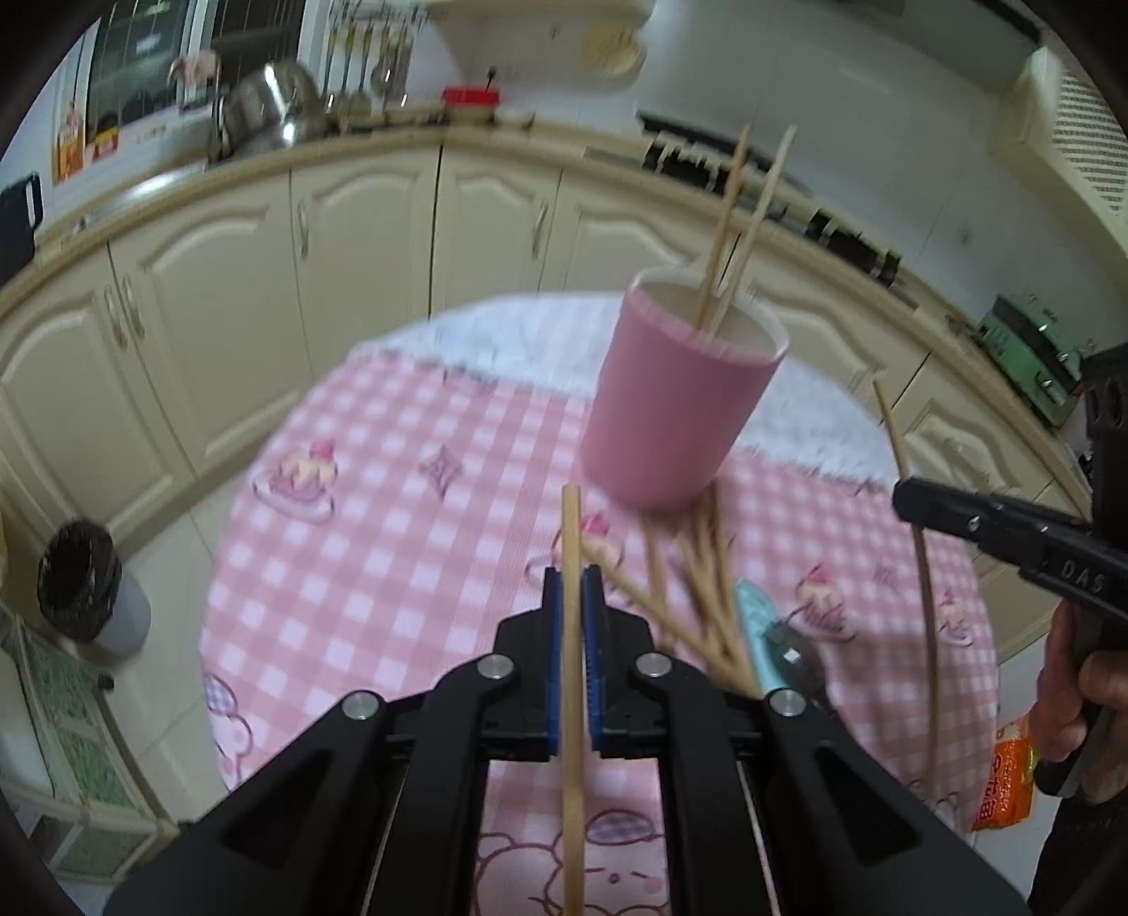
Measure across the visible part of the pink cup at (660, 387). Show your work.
True size ≈ 7.4 cm
Edge pixels: (604, 362), (743, 425)
Size in pixels = √((743 − 604)² + (425 − 362)²) = 153 px
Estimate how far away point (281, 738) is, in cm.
12.1
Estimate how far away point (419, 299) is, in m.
1.21
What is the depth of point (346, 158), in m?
0.70
